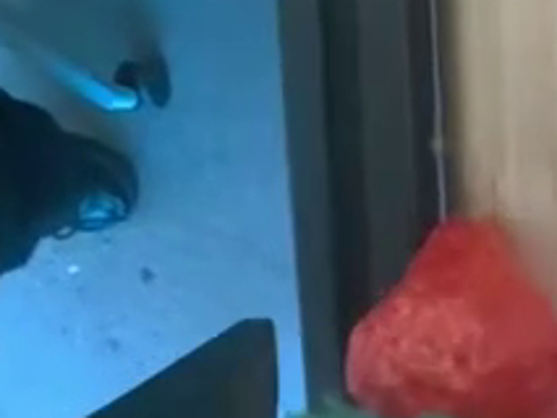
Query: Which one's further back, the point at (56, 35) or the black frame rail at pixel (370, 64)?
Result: The point at (56, 35).
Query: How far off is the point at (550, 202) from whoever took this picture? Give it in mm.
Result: Roughly 123 mm.
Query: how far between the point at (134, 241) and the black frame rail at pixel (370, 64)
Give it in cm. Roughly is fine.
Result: Roughly 99 cm.
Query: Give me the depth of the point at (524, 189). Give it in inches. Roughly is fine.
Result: Roughly 5 in.
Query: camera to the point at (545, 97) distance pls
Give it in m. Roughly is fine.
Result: Roughly 0.12 m.
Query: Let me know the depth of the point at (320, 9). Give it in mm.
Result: Roughly 129 mm.
